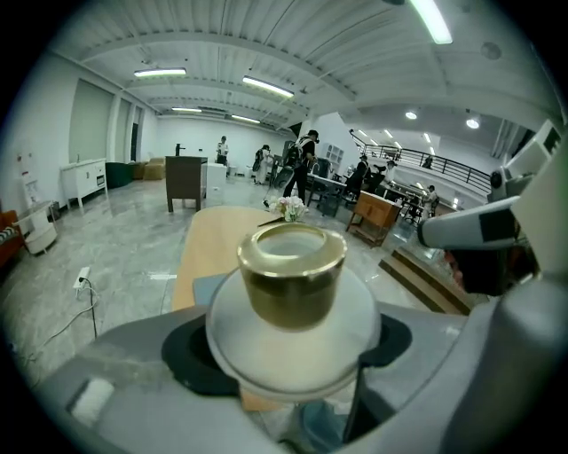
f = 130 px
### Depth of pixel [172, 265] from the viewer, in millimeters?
807 millimeters

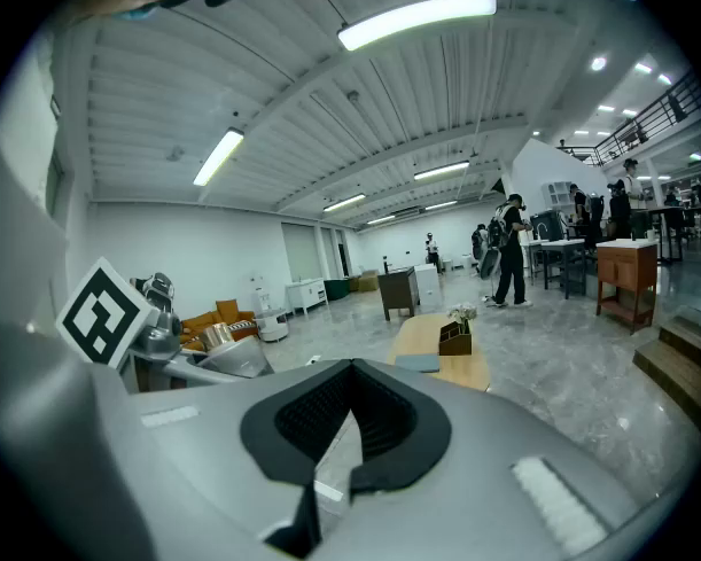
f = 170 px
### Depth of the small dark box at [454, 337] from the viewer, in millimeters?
724 millimeters

